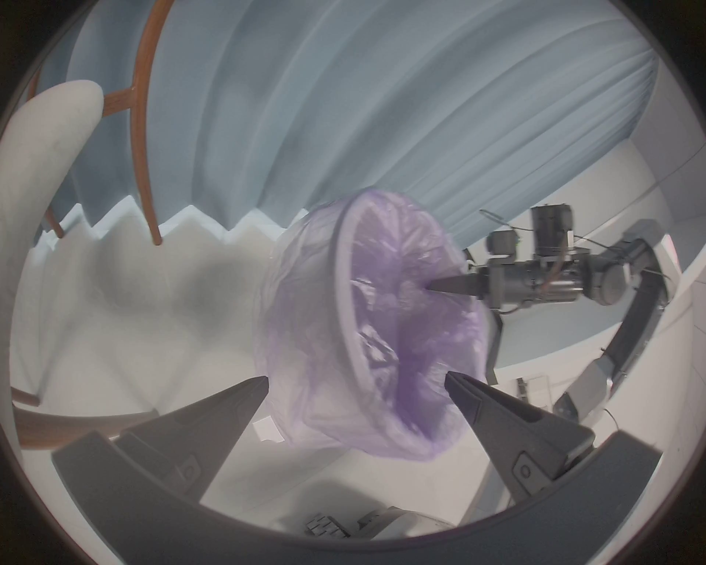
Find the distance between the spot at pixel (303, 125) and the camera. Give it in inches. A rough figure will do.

14 in.

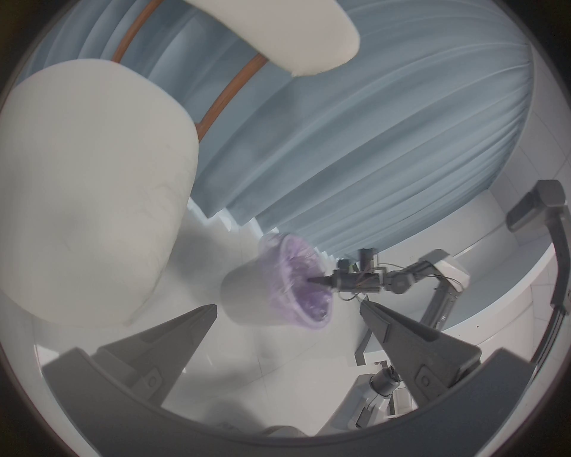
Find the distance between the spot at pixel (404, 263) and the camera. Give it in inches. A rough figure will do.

78 in.

